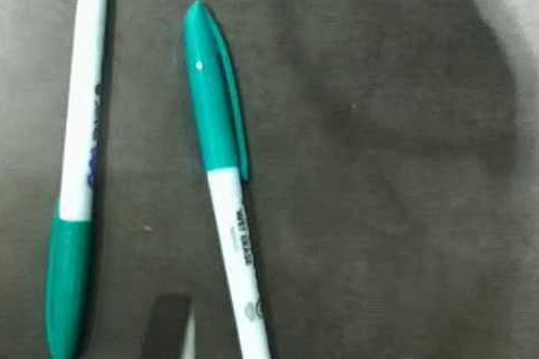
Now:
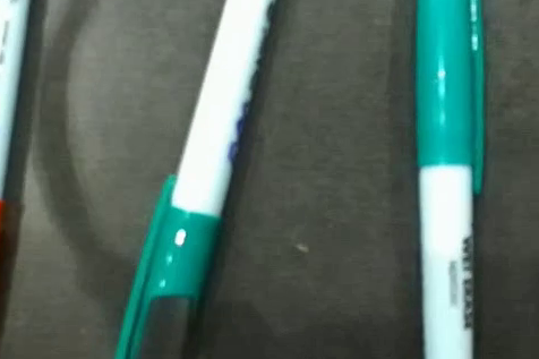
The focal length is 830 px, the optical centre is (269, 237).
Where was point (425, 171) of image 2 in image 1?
[209, 173]
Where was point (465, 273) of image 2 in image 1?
[242, 232]
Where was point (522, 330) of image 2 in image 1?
[290, 258]
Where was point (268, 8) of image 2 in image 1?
[96, 87]
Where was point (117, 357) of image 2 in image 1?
[47, 311]
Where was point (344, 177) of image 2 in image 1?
[165, 181]
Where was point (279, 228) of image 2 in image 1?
[131, 218]
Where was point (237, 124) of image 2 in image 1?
[89, 162]
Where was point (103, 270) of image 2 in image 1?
[27, 253]
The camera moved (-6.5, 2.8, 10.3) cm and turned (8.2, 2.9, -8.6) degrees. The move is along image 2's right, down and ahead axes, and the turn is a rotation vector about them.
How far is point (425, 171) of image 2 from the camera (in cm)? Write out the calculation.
Same point in image 1: (209, 173)
Lens distortion: small
Without the rotation = (209, 173) rotated by (-8.2, -2.9, 8.6) degrees = (168, 280)
Disparity in x = 168 − 425 = -257 px
Pixels from centre = 168 − 269 = -101 px
Depth = (focal length × move right − pixels from centre × move ahead) / disparity = (830 × (-6.5) − (-101) × 10.3) / (-257) = (-5395 − (-1040.3)) / (-257) = -4354.7 / (-257) = 16.9 cm
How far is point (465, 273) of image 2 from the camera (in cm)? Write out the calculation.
Same point in image 1: (242, 232)
Lens distortion: small
Without the rotation = (242, 232) rotated by (-8.2, -2.9, 8.6) degrees = (192, 344)
Disparity in x = 192 − 465 = -273 px
Pixels from centre = 192 − 269 = -77 px
Depth = (focal length × move right − pixels from centre × move ahead) / disparity = (830 × (-6.5) − (-77) × 10.3) / (-273) = (-5395 − (-793.1)) / (-273) = -4601.9 / (-273) = 16.9 cm
